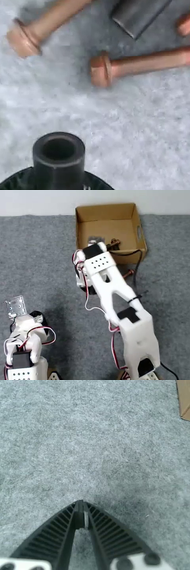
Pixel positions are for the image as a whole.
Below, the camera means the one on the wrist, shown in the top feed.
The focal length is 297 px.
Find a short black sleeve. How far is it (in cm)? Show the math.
Pixel: (58, 169)
Edges: (35, 180), (83, 180)
Size in the image = 83 - 35 = 48 px
True size ≈ 1.8 cm
Distance = focal length * true size / size in the image = 297 * 1.8 / 48 = 11.1 cm
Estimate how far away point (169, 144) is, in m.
0.180
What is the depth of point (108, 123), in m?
0.173
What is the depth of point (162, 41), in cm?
15.2
